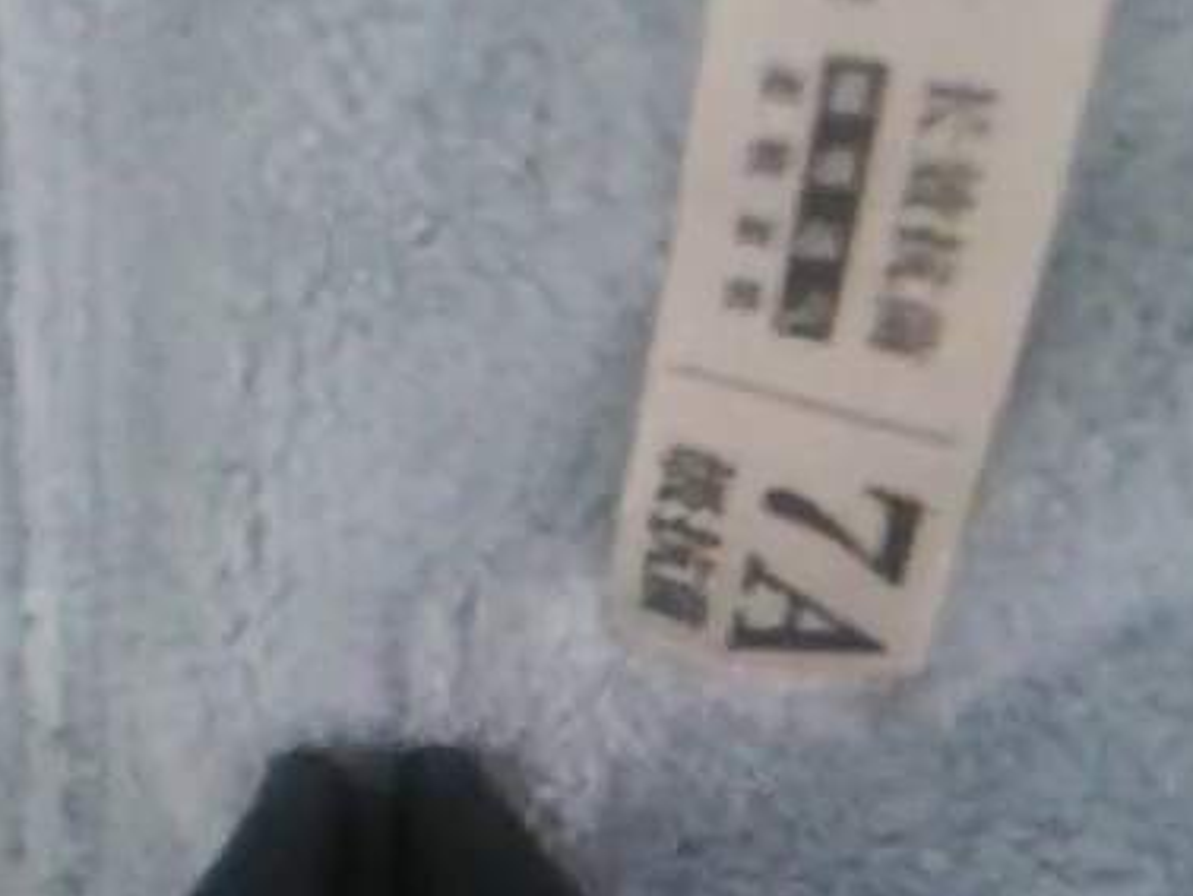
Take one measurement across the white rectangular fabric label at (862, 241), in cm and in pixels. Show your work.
Actual size ~ 2.0 cm
Endpoints: (677, 207), (1038, 275)
Apparent size = sqrt((1038 - 677)**2 + (275 - 207)**2) = 367 px
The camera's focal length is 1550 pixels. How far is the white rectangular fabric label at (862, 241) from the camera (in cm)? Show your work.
Depth = focal length * actual size / apparent size = 1550 * 2.0 / 367 = 8.4 cm
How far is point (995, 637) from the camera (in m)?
0.099
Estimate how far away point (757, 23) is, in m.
0.087
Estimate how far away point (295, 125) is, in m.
0.104
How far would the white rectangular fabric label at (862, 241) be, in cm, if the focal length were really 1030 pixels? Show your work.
Depth = focal length * actual size / apparent size = 1030 * 2.0 / 367 = 5.6 cm
